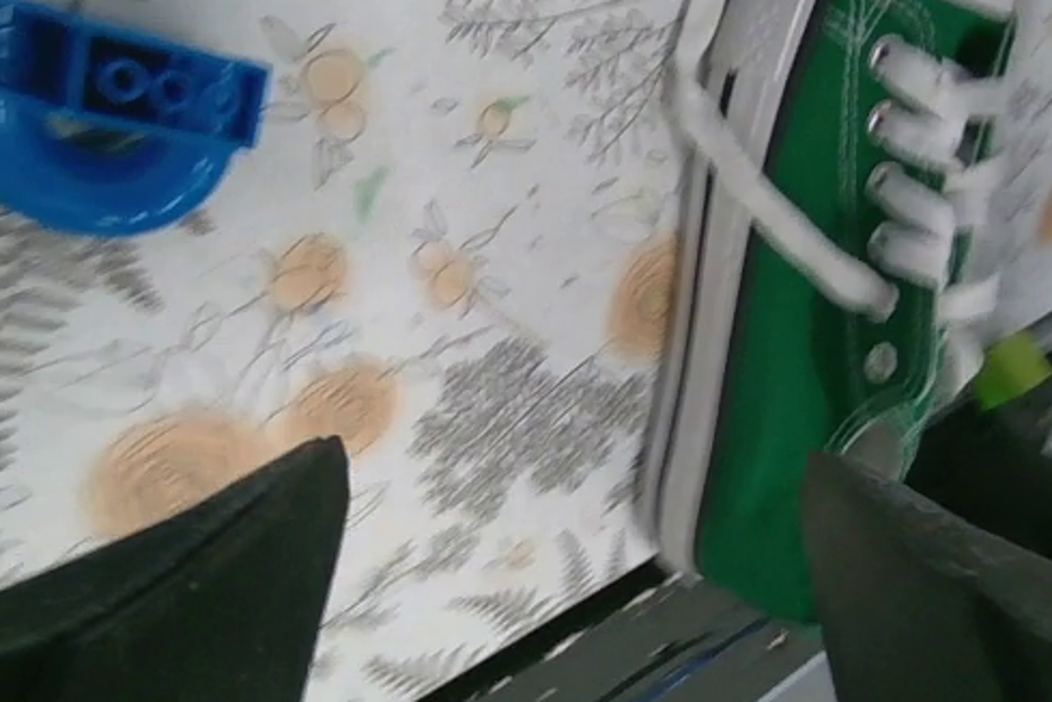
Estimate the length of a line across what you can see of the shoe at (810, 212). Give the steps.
Actual size ≈ 8.3 cm
Endpoints: (683, 198), (974, 231)
Size in pixels = √((974 − 683)² + (231 − 198)²) = 293 px
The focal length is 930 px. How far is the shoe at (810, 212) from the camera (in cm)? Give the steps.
Depth = focal length × actual size / size in pixels = 930 × 8.3 / 293 = 26.3 cm
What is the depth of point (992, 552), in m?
0.100
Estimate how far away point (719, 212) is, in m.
0.267
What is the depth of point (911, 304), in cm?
26.4
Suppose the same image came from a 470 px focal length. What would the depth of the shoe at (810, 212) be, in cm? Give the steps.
Depth = focal length × actual size / size in pixels = 470 × 8.3 / 293 = 13.3 cm
